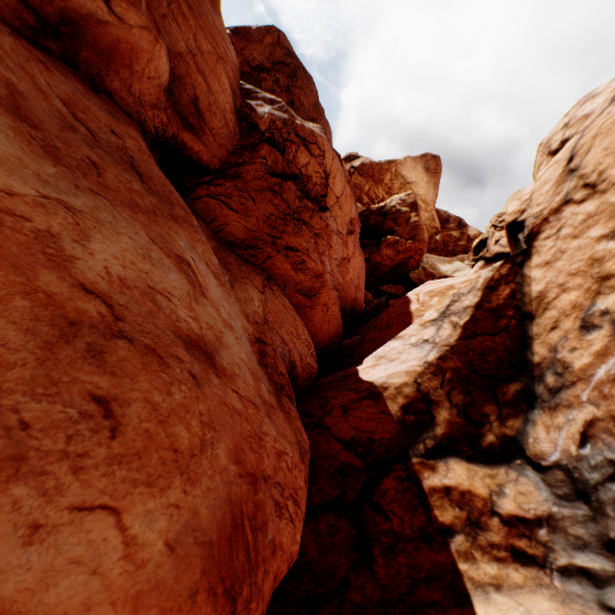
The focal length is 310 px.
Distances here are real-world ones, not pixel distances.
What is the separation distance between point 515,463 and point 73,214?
460 inches

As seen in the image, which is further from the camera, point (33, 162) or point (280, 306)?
point (280, 306)

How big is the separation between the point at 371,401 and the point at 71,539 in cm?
793

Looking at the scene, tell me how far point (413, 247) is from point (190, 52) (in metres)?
29.9

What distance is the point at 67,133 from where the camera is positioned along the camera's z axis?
22.1ft

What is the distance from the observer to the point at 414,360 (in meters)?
10.8

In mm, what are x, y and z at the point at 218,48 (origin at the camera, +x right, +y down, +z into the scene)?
(-4801, -13988, 16609)

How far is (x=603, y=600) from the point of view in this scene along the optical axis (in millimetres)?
6227

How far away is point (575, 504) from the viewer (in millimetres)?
7406

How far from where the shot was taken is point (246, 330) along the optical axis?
8.10 meters

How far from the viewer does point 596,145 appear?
9.52 m

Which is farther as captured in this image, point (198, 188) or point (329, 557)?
point (198, 188)

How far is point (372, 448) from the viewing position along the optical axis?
8938mm

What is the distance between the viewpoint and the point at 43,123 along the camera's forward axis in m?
6.32

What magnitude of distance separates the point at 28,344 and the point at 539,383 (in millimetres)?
11707

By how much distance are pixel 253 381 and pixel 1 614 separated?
424cm

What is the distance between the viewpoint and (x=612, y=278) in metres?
7.82

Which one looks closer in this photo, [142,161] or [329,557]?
[329,557]

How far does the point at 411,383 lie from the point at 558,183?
852cm

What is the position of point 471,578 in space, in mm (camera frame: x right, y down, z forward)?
(3803, 6300, 7137)

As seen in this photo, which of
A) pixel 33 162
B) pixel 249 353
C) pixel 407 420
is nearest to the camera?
pixel 33 162

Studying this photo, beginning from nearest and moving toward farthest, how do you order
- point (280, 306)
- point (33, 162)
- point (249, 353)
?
point (33, 162) < point (249, 353) < point (280, 306)

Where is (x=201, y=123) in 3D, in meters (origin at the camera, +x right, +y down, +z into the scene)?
(-5.10, -8.84, 14.77)
